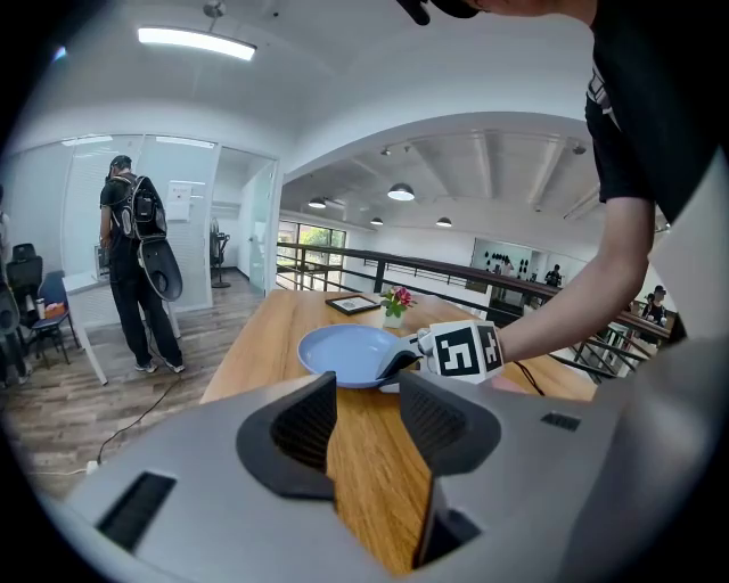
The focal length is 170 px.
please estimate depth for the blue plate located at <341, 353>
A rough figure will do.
It's about 40 cm away.
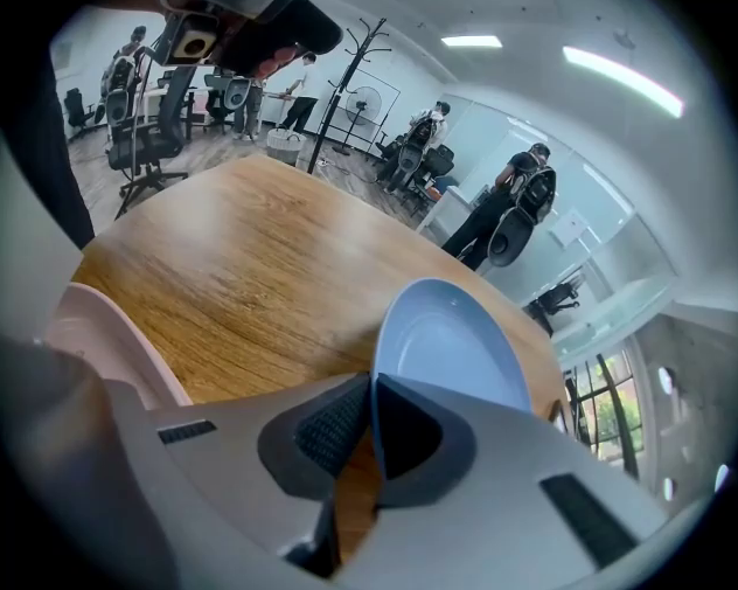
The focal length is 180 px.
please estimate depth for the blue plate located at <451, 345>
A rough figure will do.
It's about 17 cm away.
